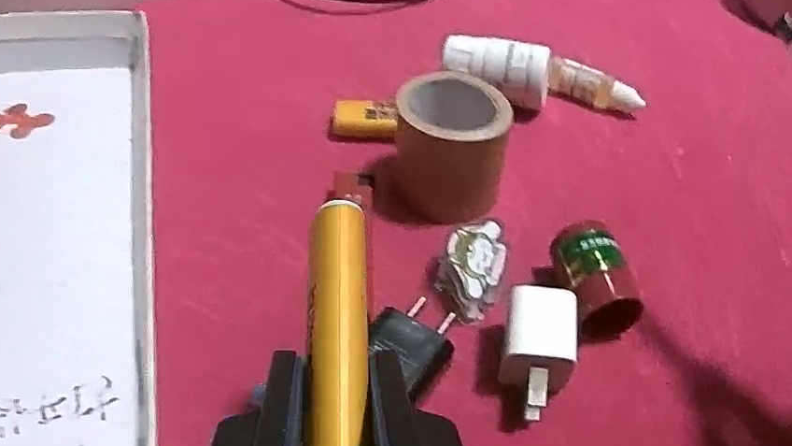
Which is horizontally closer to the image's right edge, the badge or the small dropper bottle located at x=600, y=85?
the small dropper bottle
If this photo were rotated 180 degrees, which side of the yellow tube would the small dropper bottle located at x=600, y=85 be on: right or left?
left
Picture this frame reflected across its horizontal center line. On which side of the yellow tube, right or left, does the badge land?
right
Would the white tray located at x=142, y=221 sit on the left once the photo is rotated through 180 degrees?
no
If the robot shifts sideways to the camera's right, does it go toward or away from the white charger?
toward
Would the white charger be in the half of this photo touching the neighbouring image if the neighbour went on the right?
yes
